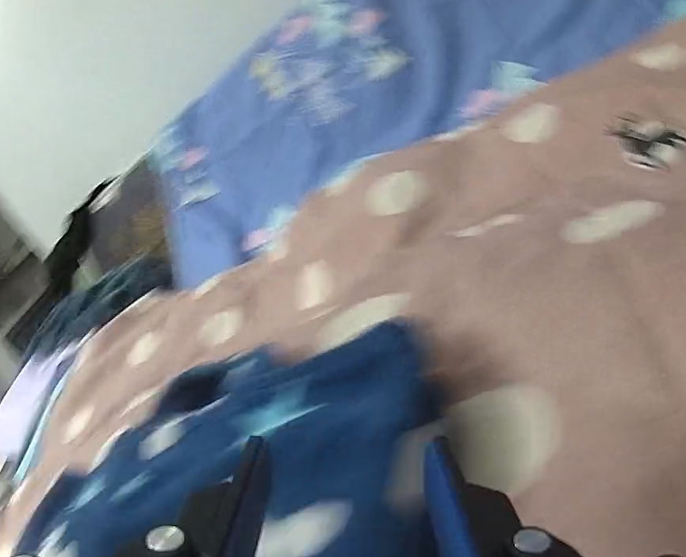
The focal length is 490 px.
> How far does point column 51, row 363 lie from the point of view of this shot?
105.4 centimetres
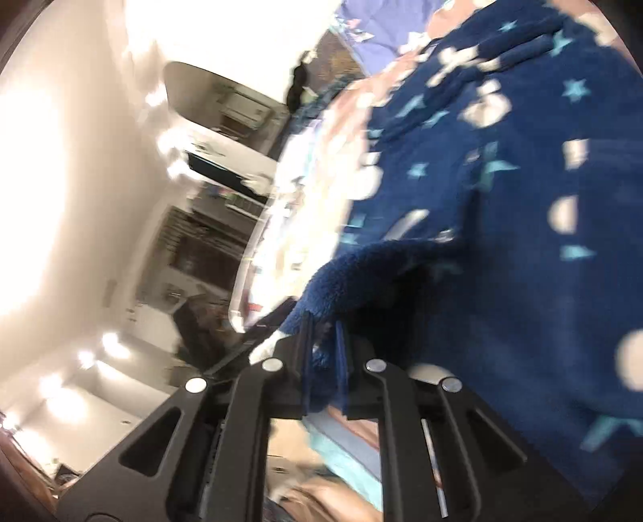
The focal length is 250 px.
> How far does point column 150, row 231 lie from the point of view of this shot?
364.5 centimetres
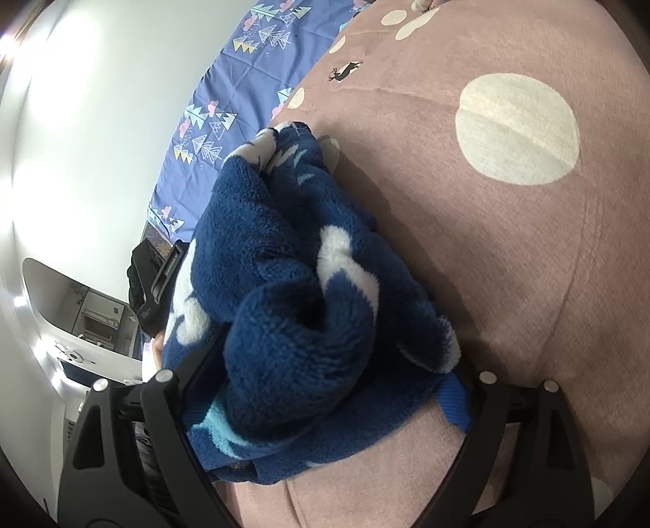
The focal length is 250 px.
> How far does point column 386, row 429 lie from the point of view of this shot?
8.8 centimetres
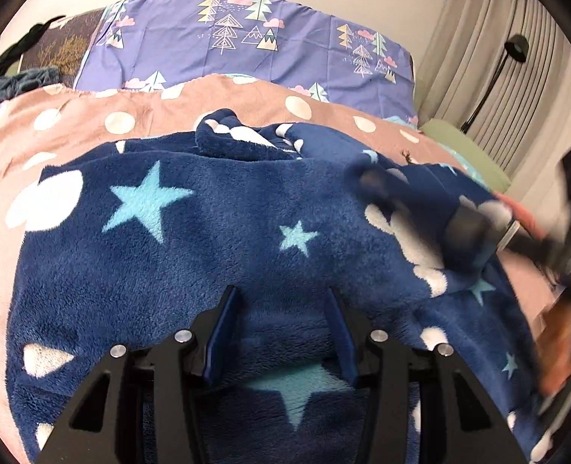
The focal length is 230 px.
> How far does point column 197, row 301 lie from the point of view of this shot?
9.9 centimetres
